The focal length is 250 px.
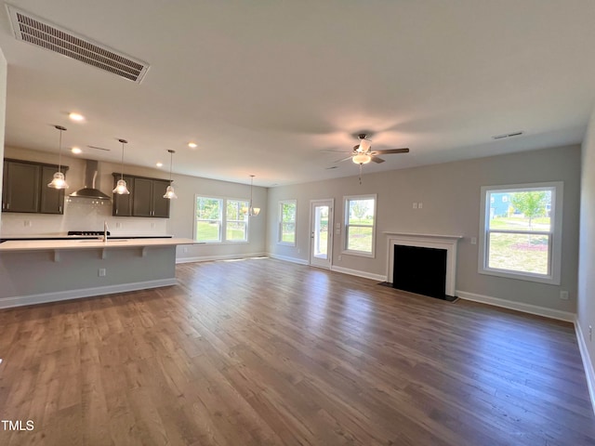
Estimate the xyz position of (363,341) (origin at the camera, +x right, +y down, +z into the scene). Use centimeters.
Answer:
(76, 137, 290)

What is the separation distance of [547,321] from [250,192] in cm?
791

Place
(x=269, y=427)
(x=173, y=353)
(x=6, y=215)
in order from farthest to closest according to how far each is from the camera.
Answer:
(x=6, y=215), (x=173, y=353), (x=269, y=427)

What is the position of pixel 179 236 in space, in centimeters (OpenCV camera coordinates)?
(-347, 40, 742)

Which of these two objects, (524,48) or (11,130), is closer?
(524,48)

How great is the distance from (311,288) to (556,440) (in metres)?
3.77

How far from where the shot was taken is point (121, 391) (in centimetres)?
194

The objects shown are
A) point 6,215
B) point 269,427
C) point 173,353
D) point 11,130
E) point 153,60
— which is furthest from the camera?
point 6,215

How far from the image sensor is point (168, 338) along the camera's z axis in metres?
2.80

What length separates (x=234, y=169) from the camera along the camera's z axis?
6.36 m

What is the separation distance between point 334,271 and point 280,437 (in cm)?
555

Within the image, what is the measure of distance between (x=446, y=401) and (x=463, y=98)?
2742mm

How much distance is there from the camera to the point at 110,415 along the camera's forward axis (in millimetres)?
1697

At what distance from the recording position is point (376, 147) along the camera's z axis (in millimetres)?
4203

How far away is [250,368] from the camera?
2.30 m

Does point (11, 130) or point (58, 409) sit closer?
point (58, 409)

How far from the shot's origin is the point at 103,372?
2.18m

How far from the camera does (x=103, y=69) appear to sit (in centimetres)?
218

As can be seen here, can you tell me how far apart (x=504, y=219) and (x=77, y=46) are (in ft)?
19.8

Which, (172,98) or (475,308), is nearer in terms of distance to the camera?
(172,98)

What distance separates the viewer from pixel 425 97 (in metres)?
2.51

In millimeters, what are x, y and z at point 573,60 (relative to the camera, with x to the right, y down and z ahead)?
(2093, -1232, 1911)

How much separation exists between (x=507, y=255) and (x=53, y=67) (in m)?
6.46
